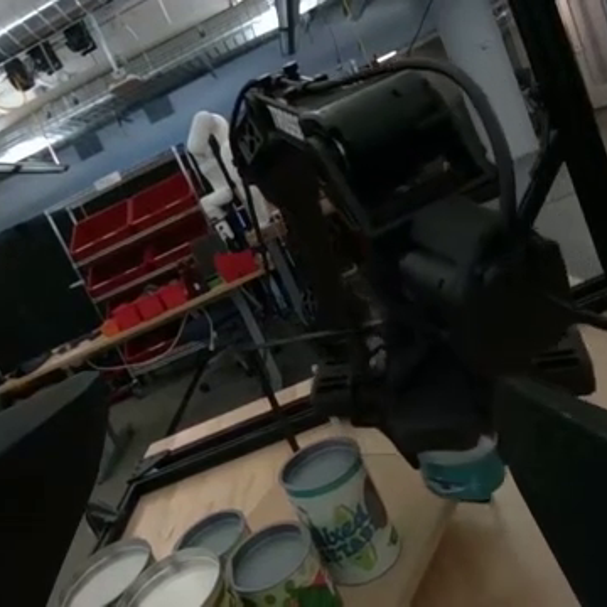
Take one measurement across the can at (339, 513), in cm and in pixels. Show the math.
Actual size ≈ 5.4 cm
Opposite edges: (310, 528), (377, 494)
Size in the image = √((377 − 310)² + (528 − 494)²) = 75 px
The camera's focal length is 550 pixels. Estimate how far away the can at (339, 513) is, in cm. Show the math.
Depth = focal length × actual size / size in the image = 550 × 5.4 / 75 = 39.6 cm
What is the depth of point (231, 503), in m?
0.671
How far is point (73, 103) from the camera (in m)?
4.899
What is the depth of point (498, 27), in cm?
466.4
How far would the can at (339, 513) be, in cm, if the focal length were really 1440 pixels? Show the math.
Depth = focal length × actual size / size in the image = 1440 × 5.4 / 75 = 103.7 cm
